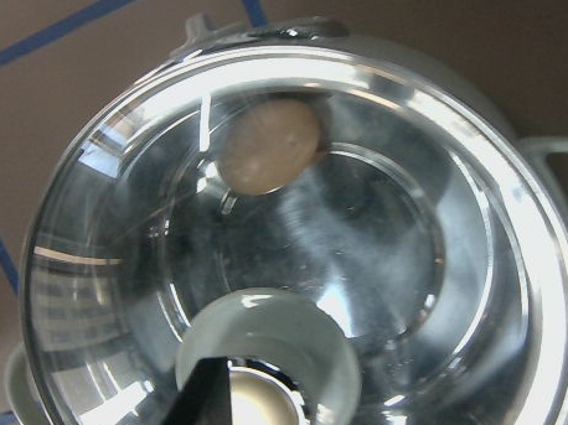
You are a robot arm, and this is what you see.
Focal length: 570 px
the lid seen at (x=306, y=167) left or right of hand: Left.
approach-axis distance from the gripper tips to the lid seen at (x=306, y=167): 0.16 meters.
